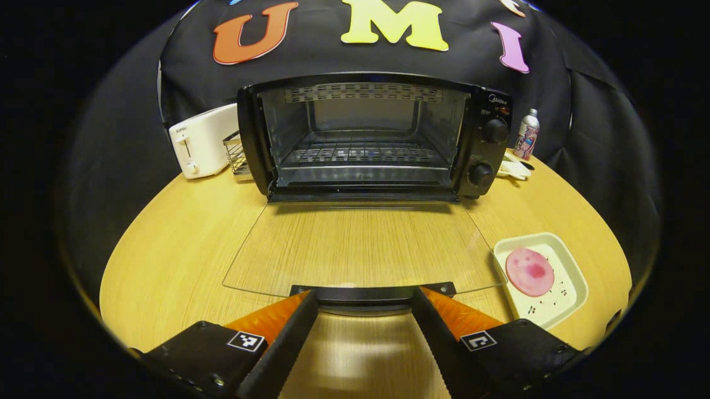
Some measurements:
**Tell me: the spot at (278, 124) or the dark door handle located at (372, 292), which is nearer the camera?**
The dark door handle located at (372, 292).

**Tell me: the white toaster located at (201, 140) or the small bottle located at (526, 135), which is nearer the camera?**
The white toaster.

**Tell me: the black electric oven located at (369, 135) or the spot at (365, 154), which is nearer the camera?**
The spot at (365, 154).

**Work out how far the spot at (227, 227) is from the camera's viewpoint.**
24.1 centimeters.

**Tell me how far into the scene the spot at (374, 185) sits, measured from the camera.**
25.3 centimeters.

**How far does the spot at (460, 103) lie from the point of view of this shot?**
18.3 centimeters.

